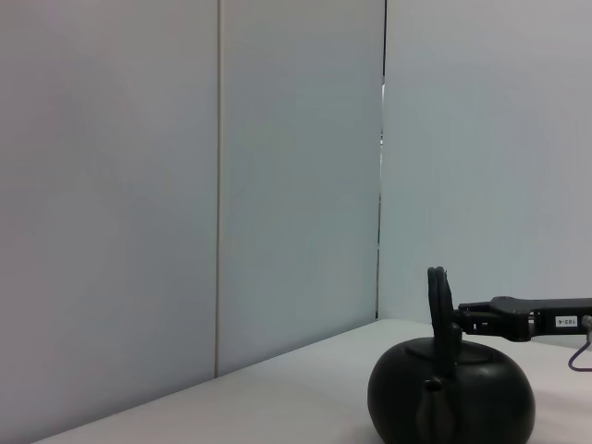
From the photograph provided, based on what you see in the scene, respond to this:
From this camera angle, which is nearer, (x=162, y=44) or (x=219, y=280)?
(x=162, y=44)

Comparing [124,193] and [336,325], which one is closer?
[124,193]

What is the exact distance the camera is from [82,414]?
52.8cm

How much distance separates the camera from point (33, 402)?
49.1 cm

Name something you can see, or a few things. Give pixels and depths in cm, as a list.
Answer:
- teapot (453, 405): 40.6 cm

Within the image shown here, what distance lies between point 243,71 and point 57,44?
236 mm

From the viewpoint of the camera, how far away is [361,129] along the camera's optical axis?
0.901 metres

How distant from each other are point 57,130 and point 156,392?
285 millimetres

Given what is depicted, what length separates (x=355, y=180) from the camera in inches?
35.27

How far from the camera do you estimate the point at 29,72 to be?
46.8 cm

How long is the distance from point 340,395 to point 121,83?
38.8 cm

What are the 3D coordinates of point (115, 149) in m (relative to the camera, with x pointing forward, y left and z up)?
(0.537, 0.165, 0.071)

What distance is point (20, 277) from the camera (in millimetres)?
475

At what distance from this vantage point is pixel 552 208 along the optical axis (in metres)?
0.819

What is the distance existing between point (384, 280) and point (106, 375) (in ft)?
1.803

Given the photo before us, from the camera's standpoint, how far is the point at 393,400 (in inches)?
16.98

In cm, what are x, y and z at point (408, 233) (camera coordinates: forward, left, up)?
(94.6, -19.9, -1.6)

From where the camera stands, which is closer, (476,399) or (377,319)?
(476,399)
